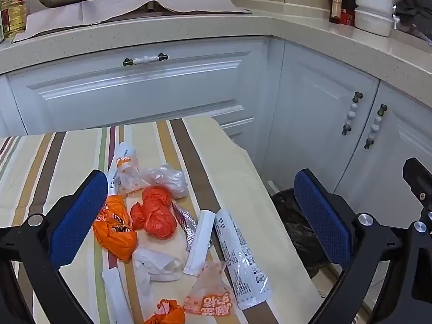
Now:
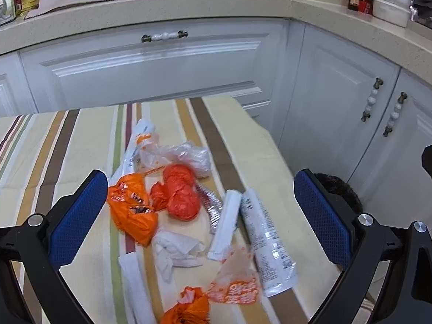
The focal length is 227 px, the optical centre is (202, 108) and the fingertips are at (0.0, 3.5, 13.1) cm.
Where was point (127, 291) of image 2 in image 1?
[110, 303]
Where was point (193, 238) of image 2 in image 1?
[169, 254]
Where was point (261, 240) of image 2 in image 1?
[234, 257]
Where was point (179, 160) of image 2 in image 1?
[156, 183]
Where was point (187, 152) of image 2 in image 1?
[163, 175]
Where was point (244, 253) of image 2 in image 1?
[217, 268]
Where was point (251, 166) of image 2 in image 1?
[227, 185]
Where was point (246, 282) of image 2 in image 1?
[219, 295]
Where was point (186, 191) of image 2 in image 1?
[162, 212]
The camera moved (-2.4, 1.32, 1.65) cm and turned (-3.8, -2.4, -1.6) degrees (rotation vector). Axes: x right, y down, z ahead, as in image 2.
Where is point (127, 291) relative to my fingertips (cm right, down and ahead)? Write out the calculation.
In image 1: (110, 303)
Lens distortion: too large to triangulate
Estimated depth ≈ 17.5 cm
Right of the camera ≈ -8.0 cm
Down from the camera ≈ 19.6 cm
From the fingertips = (right, down, depth) - fingertips = (-8.0, 19.6, 17.5) - (0.0, 3.5, 13.1) = (-8.0, 16.1, 4.4) cm
Between the fingers? no
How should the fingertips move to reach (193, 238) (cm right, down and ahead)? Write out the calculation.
In image 1: (169, 254)
Lens distortion: too large to triangulate
Estimated depth ≈ 21.7 cm
Right of the camera ≈ -0.9 cm
Down from the camera ≈ 14.0 cm
From the fingertips = (right, down, depth) - fingertips = (-0.9, 14.0, 21.7) - (0.0, 3.5, 13.1) = (-0.9, 10.5, 8.6) cm
Between the fingers? no
